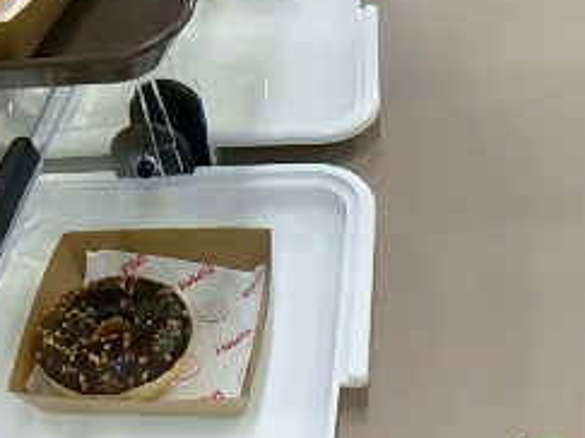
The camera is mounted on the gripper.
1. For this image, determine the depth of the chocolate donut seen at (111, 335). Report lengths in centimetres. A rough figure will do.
It's 51 centimetres away.
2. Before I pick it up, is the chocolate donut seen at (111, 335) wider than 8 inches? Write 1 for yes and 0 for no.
0
